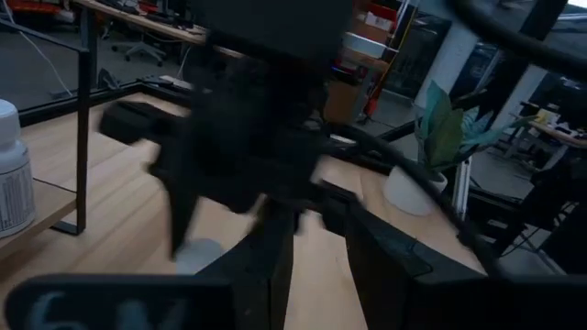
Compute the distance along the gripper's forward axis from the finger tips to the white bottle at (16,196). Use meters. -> ~0.10 meters.
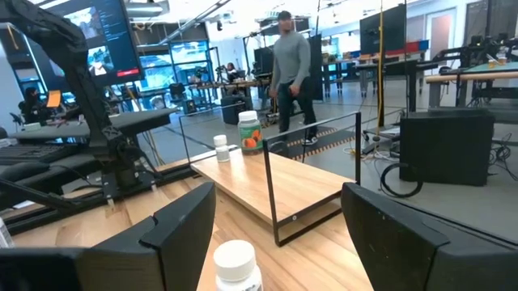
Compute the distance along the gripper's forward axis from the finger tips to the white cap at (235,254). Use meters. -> ~0.12 meters.
